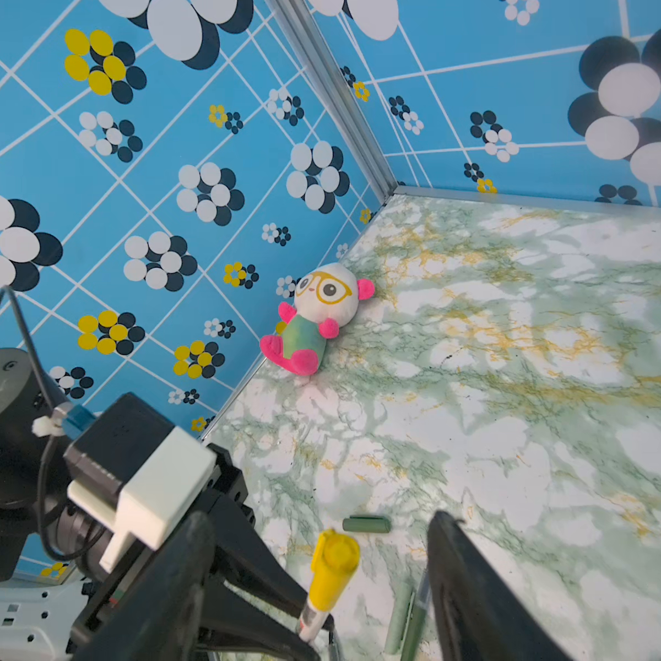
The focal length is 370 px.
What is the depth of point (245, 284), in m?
0.727
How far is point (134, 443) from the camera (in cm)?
13.9
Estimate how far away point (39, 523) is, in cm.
20.1
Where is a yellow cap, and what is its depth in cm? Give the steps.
Position in the image: (336, 558)
Opposite edges: (311, 565), (350, 577)
Span in the image = √((350 − 311)² + (577 − 565)²) = 41 px
Actual span ≈ 1.3 cm
Depth = focal length × actual span / span in the image = 370 × 1.3 / 41 = 11.7 cm
